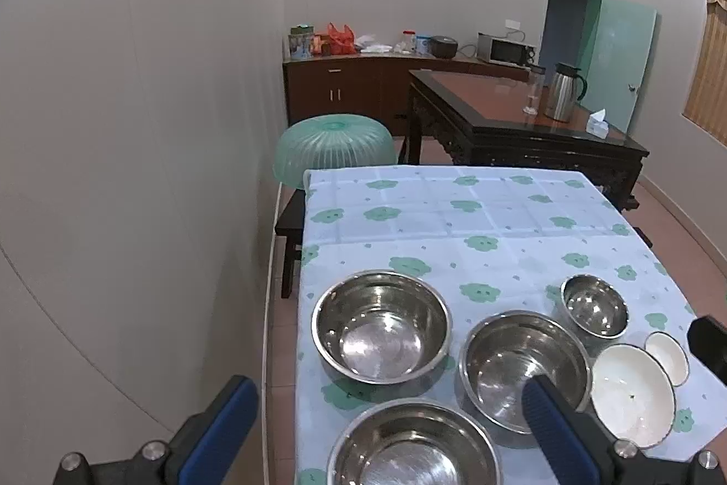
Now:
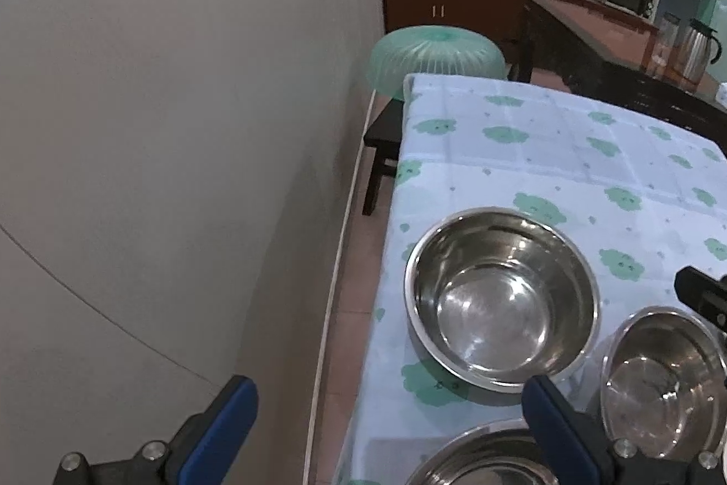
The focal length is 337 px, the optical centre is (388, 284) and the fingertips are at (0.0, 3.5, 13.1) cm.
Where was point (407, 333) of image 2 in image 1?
[320, 363]
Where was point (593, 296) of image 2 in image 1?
[447, 317]
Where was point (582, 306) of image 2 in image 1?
[442, 326]
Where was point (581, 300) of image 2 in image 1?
[440, 322]
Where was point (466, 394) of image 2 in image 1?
[369, 398]
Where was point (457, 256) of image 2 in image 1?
[347, 308]
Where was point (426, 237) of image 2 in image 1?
[323, 297]
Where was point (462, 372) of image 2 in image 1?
[363, 378]
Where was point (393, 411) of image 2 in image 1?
[320, 418]
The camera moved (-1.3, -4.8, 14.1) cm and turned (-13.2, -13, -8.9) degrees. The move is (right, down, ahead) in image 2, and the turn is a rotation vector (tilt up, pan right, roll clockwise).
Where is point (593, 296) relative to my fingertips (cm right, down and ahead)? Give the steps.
Match in image 1: (447, 317)
Lens distortion: too large to triangulate
Depth by eye ~ 25.9 cm
Right of the camera ~ 18.2 cm
Down from the camera ~ 1.1 cm
Offset = (right, down, depth) - fingertips = (18.2, 1.1, 25.9) - (0.0, 3.5, 13.1) = (18.2, -2.4, 12.8) cm
Between the fingers? no
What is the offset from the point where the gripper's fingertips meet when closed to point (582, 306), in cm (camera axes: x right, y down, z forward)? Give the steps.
Match in image 1: (442, 326)
Lens distortion: too large to triangulate
Depth by eye ~ 26.9 cm
Right of the camera ~ 17.6 cm
Down from the camera ~ 1.9 cm
Offset = (right, down, depth) - fingertips = (17.6, 1.9, 26.9) - (0.0, 3.5, 13.1) = (17.6, -1.6, 13.8) cm
Between the fingers? no
